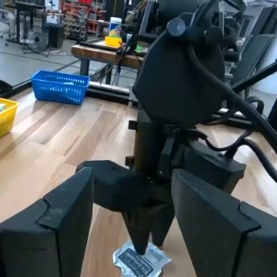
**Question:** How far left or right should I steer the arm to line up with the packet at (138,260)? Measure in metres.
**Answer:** 0.018 metres to the right

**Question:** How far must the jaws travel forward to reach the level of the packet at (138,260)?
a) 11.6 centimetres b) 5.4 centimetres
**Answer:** a

